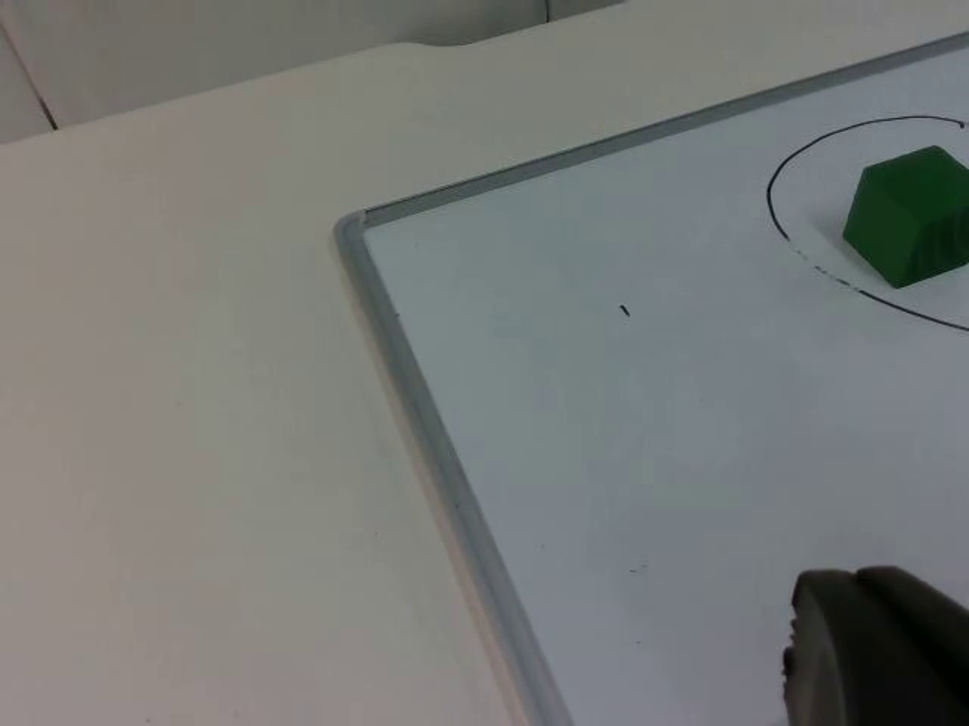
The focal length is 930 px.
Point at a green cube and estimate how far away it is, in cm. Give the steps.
Position in the image: (909, 217)
Edge pixels: (891, 159), (930, 277)
Span in pixels = sqrt((930 - 891)^2 + (277 - 159)^2) = 124 px
True span ≈ 6.8 cm
Depth = focal length * true span / span in pixels = 930 * 6.8 / 124 = 51.0 cm
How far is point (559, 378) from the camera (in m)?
0.50
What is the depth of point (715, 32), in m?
0.71
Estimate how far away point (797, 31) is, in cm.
70.5
